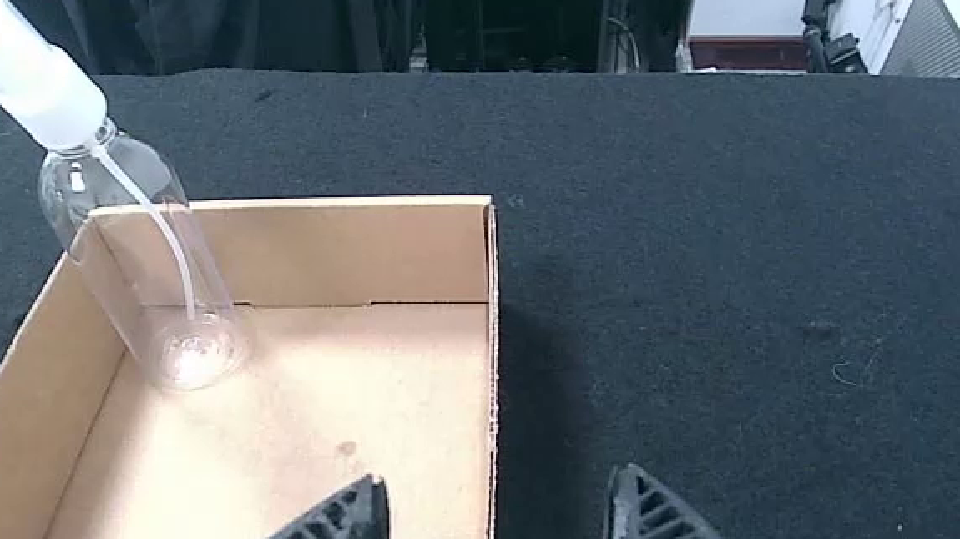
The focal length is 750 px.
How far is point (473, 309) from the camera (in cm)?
28.5
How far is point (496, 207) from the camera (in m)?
0.32
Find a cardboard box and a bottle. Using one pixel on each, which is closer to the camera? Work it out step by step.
Cardboard box: pixel (94, 496), depth ≈ 25.0 cm
Bottle: pixel (112, 197), depth ≈ 21.5 cm
Compare the depths: 21.5 < 25.0
Closer to the camera: bottle
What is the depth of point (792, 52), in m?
1.21
